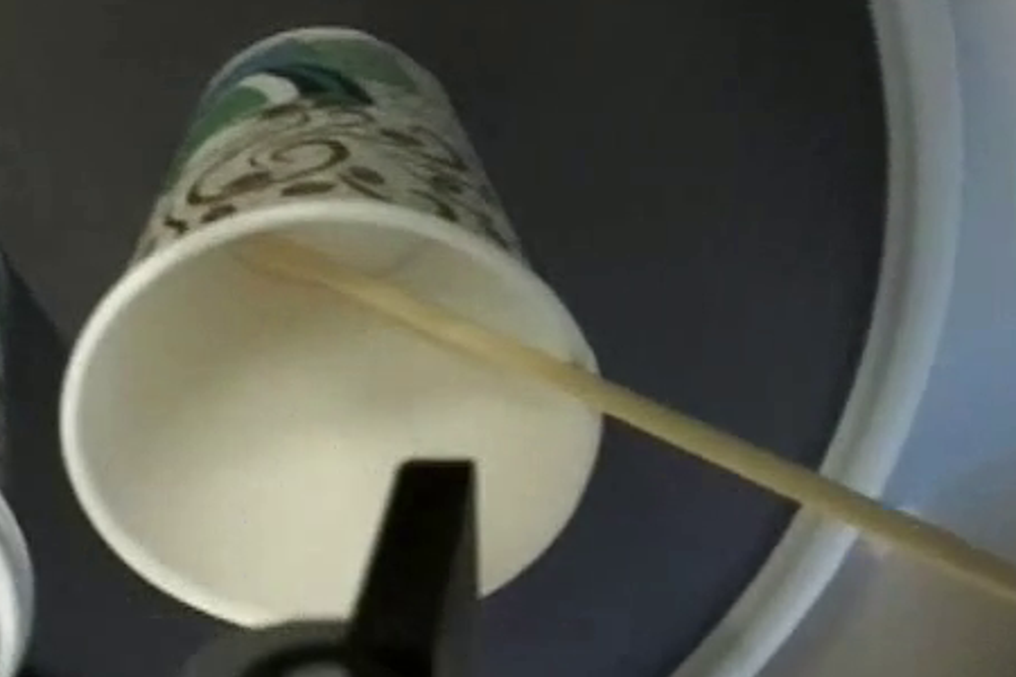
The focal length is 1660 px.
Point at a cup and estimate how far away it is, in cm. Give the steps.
Position in the image: (258, 400)
Opposite edges: (73, 488), (514, 237)
Span in the image = √((514 − 73)² + (488 − 237)²) = 507 px
Real span ≈ 8.4 cm
Distance from the camera = focal length × real span ÷ span in the image = 1660 × 8.4 ÷ 507 = 27.5 cm
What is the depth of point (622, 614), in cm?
47.9
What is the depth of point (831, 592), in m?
0.507
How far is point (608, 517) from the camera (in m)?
0.458
